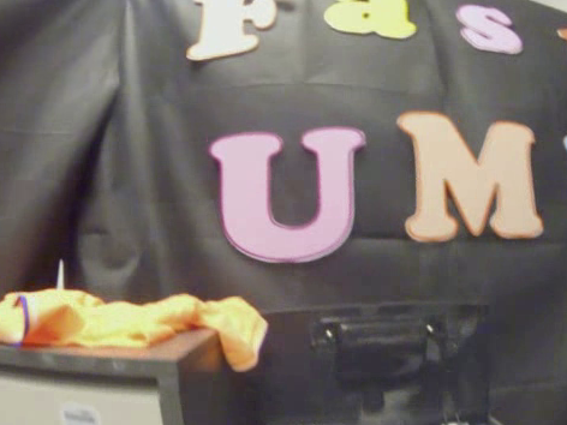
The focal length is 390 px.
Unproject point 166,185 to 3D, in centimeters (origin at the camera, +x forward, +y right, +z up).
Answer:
(82.6, -25.2, 7.4)

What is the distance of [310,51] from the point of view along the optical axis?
855mm

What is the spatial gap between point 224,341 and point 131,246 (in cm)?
47.8

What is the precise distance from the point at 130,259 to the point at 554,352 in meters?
0.98

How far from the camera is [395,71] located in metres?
0.83

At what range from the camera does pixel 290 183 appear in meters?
0.79

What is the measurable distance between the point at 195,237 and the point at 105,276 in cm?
21.6

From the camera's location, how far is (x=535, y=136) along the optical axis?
0.79 m

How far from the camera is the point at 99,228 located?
30.76 inches

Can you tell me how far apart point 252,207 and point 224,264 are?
14.6cm

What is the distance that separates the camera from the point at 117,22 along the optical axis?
34.57 inches

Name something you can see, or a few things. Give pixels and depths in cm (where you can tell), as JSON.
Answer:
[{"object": "clothes", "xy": [101, 319]}, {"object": "grey cabinet", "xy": [35, 421], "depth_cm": 23.3}]

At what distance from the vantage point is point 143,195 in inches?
32.15

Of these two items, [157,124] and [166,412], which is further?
[157,124]

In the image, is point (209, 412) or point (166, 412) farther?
point (209, 412)

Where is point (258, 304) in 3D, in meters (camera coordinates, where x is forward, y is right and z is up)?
(0.767, -0.052, -0.209)

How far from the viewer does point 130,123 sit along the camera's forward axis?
839 millimetres
